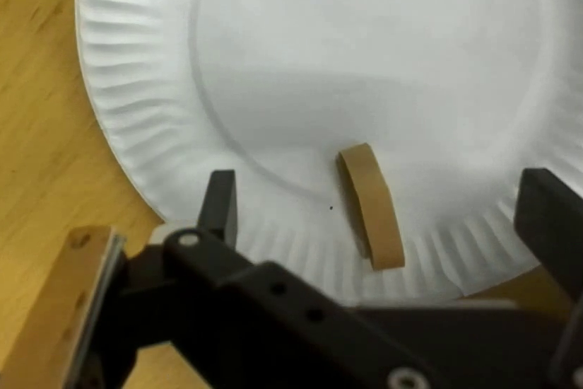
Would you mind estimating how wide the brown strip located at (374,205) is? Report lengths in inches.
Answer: 0.6 inches.
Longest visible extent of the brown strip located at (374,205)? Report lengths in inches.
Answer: 2.2 inches.
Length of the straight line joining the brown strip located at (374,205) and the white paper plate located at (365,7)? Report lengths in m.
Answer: 0.080 metres.
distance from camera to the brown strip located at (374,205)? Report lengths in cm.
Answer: 21.5 centimetres.
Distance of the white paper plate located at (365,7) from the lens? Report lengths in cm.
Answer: 19.9 centimetres.
